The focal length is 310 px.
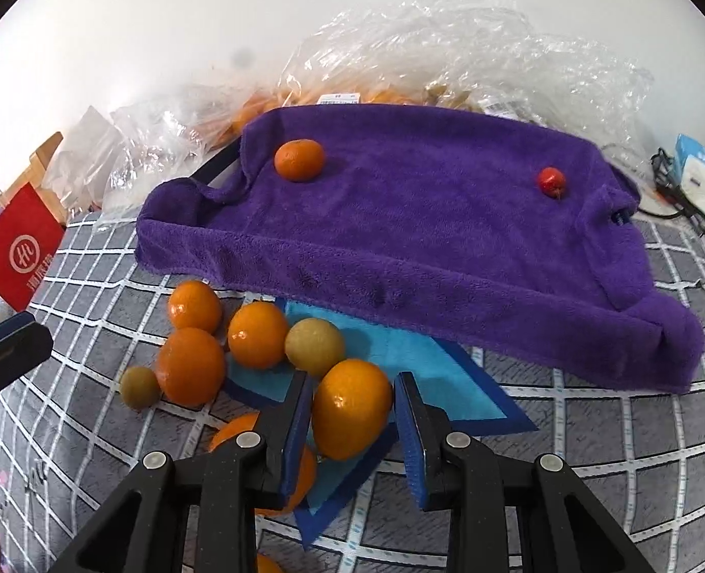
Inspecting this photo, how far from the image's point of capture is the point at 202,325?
0.500 ft

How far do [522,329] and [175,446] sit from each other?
0.173 m

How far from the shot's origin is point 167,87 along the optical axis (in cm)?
42.2

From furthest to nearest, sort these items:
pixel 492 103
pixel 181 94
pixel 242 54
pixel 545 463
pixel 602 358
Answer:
pixel 242 54, pixel 181 94, pixel 492 103, pixel 602 358, pixel 545 463

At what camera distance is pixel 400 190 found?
0.718 ft

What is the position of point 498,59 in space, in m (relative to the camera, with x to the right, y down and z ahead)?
(0.161, -0.256, 0.254)

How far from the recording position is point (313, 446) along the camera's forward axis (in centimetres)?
11.9

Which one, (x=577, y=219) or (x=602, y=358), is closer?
(x=602, y=358)

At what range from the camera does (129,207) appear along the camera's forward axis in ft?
0.898

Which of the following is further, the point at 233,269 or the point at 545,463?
the point at 233,269

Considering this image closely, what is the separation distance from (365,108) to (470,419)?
0.277 meters

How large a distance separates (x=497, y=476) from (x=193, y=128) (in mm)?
394

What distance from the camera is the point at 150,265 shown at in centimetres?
20.7

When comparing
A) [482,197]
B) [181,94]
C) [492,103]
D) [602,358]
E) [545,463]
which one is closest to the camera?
[545,463]

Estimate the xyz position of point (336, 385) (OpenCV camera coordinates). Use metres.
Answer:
(-0.006, 0.036, 0.109)

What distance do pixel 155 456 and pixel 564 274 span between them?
205 mm

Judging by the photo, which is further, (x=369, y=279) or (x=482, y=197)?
(x=482, y=197)

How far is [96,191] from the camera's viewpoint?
0.413 metres

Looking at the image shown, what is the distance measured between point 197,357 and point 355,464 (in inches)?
3.34

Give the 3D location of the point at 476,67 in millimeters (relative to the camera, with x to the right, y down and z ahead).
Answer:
(137, -247, 268)

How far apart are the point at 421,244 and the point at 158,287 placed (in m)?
0.185

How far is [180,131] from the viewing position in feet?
0.976

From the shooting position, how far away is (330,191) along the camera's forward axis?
0.229 metres
